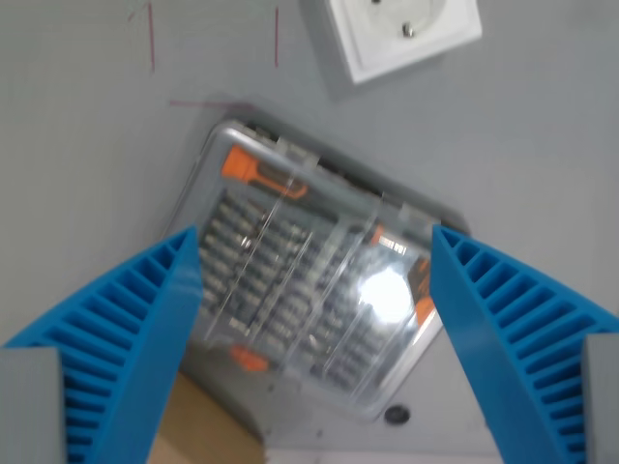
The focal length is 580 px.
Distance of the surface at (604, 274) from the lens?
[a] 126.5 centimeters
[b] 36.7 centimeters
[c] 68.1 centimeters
[b]
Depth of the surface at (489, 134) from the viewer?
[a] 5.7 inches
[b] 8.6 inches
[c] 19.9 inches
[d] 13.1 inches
[d]
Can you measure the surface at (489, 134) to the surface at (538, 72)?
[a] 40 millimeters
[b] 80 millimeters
[a]
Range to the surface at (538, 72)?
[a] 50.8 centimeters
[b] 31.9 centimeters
[b]
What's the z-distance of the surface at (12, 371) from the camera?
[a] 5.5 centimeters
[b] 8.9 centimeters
[b]
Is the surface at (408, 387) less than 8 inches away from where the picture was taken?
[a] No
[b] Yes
[a]
